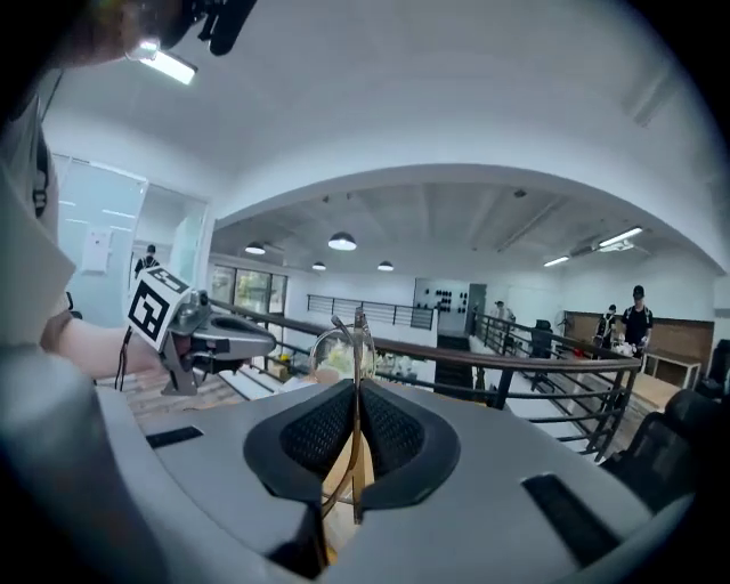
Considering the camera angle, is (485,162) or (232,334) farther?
(485,162)

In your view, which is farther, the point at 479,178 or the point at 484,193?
the point at 484,193

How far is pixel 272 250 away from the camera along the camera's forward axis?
4726 mm

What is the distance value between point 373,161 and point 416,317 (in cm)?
627.6

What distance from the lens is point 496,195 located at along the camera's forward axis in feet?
9.184

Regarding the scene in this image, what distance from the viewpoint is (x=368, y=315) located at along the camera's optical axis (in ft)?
23.373

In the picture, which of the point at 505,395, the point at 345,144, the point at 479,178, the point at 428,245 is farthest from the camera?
the point at 428,245

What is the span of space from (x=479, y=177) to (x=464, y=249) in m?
5.671

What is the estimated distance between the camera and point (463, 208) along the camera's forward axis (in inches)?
141.12

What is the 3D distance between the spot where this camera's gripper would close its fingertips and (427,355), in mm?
998

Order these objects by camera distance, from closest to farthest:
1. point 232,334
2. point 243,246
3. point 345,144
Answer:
point 232,334 < point 345,144 < point 243,246

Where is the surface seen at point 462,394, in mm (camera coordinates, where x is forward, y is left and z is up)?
(883, -611, -628)

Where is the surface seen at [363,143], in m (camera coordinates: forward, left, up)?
(1.152, -0.003, 1.215)

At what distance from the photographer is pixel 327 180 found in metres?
1.261

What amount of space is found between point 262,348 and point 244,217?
8.221 feet

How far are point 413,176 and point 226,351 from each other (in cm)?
141.1

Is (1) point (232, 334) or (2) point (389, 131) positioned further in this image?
(2) point (389, 131)

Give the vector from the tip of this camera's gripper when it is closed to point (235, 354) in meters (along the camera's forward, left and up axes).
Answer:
(0.078, 0.156, -0.027)

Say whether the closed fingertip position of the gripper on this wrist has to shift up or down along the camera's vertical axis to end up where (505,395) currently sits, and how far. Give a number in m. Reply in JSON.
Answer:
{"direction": "down", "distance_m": 0.570}

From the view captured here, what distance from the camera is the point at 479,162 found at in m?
0.826

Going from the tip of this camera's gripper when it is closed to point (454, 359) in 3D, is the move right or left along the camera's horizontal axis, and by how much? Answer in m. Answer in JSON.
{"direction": "right", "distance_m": 0.542}

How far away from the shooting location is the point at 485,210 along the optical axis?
3.445 metres

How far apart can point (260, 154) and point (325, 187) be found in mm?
1442

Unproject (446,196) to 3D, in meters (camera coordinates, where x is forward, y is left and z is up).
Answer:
(3.290, -1.832, 2.089)

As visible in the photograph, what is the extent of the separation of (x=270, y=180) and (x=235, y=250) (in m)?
3.773

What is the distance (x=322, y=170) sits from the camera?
1285 mm

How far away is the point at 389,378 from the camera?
42.11 inches
